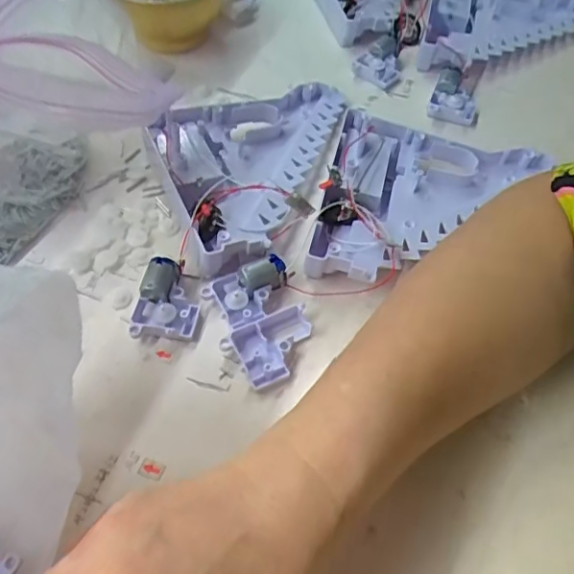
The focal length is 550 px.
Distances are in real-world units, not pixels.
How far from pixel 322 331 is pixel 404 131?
0.524ft

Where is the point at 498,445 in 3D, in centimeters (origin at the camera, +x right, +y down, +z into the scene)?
(11.0, 8.3, 28.6)

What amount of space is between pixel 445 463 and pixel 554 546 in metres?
0.06

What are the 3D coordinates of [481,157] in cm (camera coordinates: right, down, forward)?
(13.4, -8.9, 38.1)

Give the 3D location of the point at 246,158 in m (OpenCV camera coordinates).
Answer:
(-0.028, -0.088, 0.378)

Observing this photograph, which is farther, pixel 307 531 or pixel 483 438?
pixel 483 438

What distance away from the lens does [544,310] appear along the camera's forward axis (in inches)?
10.64

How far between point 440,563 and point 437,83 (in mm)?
339

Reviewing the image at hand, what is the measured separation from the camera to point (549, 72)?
49.3cm

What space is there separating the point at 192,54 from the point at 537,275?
35.3 centimetres

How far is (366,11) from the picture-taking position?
1.611 ft

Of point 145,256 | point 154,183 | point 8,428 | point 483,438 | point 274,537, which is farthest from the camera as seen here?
point 154,183

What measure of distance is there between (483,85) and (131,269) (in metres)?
0.32

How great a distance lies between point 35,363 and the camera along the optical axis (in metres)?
0.25

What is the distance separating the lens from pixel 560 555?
0.26 meters

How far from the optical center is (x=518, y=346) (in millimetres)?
268

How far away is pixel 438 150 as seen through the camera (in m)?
0.38

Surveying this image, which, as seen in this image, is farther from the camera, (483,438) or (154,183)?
(154,183)

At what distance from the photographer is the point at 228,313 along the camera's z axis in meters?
0.32

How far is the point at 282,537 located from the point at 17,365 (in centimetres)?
14.4

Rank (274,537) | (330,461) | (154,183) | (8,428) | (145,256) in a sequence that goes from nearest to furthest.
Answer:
(274,537) → (330,461) → (8,428) → (145,256) → (154,183)

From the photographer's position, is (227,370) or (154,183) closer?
(227,370)

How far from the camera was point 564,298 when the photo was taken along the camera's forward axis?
27.1 cm
